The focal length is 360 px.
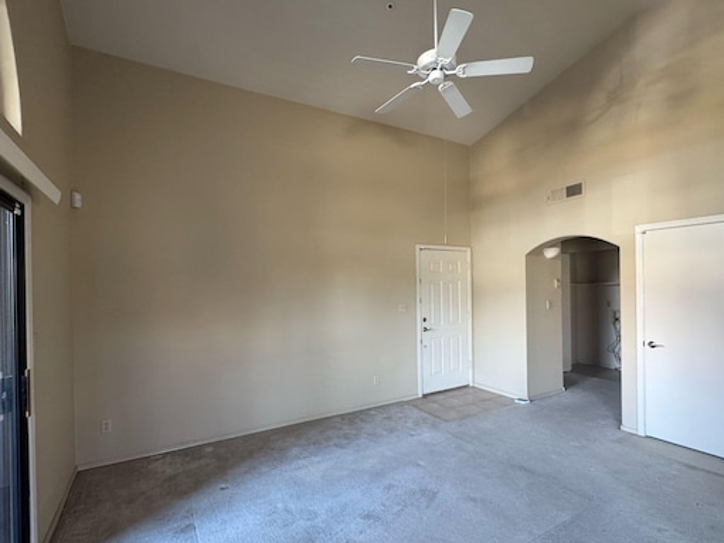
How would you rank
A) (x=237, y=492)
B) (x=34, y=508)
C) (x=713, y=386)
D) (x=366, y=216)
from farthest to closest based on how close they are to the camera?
1. (x=366, y=216)
2. (x=713, y=386)
3. (x=237, y=492)
4. (x=34, y=508)

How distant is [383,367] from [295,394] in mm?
1222

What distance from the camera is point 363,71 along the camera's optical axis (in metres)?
3.87

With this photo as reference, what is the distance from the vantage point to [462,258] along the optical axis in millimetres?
5511

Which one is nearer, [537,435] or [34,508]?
[34,508]

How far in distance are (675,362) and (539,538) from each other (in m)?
2.44

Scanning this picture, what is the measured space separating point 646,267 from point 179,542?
15.0 ft

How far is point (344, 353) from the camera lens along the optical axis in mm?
4444

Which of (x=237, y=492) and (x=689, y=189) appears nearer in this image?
(x=237, y=492)

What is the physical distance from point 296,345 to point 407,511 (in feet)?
7.08

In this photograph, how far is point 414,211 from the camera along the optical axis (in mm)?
5078

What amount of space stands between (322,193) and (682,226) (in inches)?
143

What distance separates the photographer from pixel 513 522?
7.49 ft

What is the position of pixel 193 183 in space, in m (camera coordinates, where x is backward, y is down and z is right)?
(-3.64, -0.86, -1.68)

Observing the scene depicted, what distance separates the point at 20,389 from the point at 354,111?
13.4 feet

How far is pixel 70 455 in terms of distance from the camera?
9.43ft

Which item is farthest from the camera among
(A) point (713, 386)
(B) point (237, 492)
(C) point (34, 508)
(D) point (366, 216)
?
(D) point (366, 216)

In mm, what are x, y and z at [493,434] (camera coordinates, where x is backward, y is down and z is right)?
(-3672, 1693, 1361)

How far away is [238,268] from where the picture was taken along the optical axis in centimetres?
382

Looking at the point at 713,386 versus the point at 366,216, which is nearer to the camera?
the point at 713,386

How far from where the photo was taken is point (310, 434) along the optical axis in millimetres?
3769

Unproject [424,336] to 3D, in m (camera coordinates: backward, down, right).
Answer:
(-5.04, 0.92, 0.87)

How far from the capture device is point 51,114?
8.41 ft
